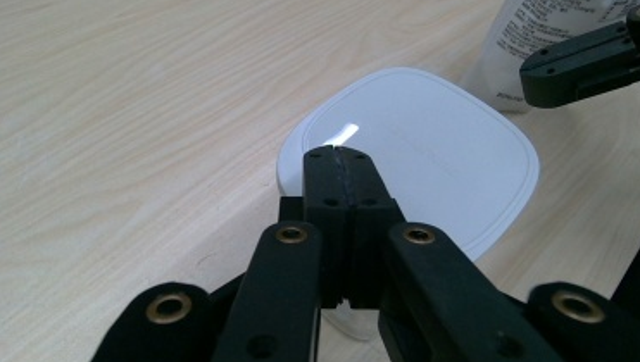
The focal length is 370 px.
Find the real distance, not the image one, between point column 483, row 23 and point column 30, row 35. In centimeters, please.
roughly 42.5 cm
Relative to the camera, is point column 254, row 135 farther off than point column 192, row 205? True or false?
true
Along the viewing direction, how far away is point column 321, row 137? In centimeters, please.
roughly 12.0 cm
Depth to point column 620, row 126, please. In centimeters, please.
roughly 31.6 cm
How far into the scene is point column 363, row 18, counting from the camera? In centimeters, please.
roughly 36.5 cm
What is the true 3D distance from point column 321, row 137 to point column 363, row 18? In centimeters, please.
roughly 28.8 cm
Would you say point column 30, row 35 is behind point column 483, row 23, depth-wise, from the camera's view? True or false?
false
